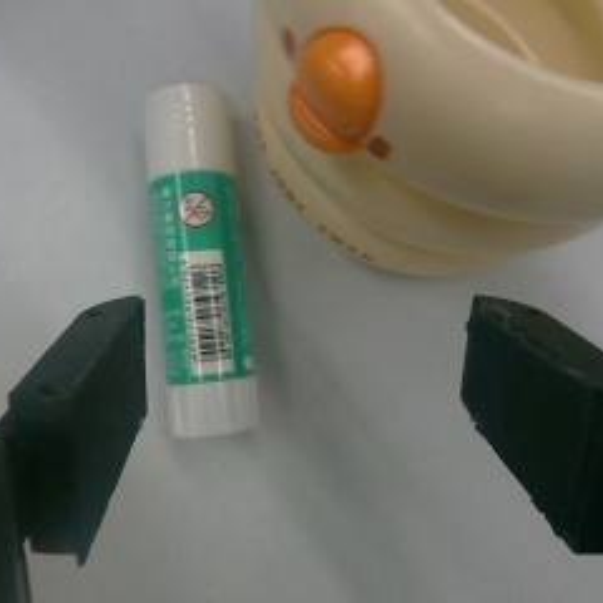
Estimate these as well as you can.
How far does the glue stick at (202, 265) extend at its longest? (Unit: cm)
9.5cm.

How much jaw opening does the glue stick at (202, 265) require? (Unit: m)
0.023m.

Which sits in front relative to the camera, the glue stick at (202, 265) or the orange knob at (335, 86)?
The orange knob.

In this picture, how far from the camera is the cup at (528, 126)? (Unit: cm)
7.3cm.

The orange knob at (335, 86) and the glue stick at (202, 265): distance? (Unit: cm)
7.4cm.

